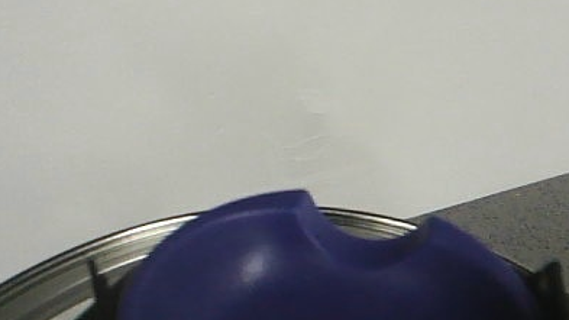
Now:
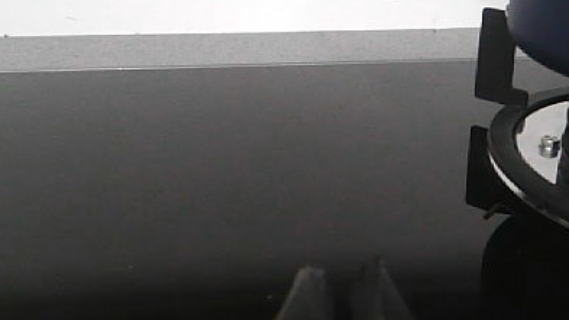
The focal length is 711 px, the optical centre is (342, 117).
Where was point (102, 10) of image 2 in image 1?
out of view
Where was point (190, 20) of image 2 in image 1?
out of view
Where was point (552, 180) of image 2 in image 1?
out of view
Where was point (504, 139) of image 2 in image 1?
out of view
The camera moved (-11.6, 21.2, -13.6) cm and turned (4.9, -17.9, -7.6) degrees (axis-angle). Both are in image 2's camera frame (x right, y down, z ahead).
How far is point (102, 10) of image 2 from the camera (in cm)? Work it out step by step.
Same point in image 1: out of view, so can't triangulate
Depth by eye ≈ 53.8 cm
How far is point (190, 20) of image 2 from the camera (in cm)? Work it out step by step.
Same point in image 1: out of view, so can't triangulate
Depth by eye ≈ 54.9 cm
